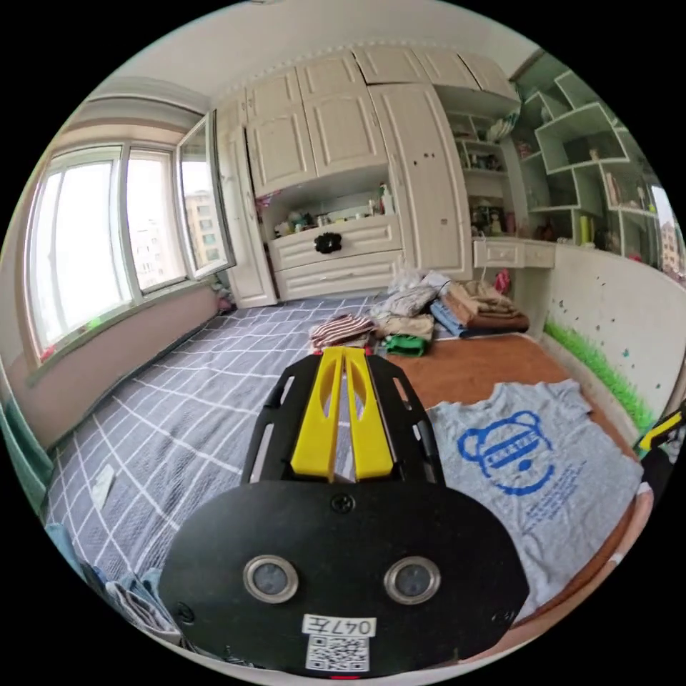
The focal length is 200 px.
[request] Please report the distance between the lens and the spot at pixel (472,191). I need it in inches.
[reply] 74.6 in.
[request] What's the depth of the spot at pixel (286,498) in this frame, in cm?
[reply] 4.7 cm.
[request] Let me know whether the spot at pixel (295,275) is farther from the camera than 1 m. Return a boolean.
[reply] True
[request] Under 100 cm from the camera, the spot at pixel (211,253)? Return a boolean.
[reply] False
